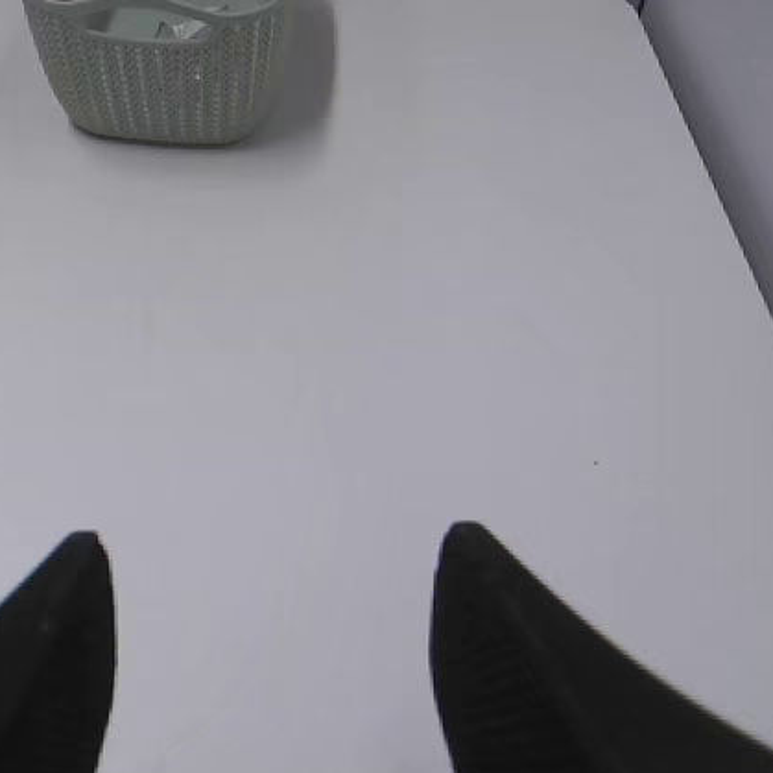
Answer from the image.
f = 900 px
left or right to line up w/ the basket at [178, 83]?
=> I'm going with left.
How far above or below the gripper's pointing line does the basket sit in the in-hand camera?
=> 30 millimeters up.
How far in the gripper's pointing direction does the basket lie beyond the fingertips?
=> About 421 millimeters along the axis.
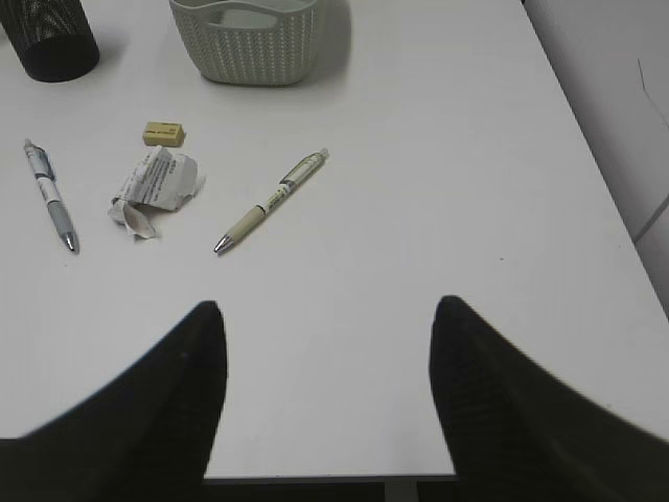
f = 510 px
left or right to line up w/ the pen?
=> I'm going with left.
How far in the gripper's pointing direction does the pen lie beyond the fingertips?
=> About 304 millimeters along the axis.
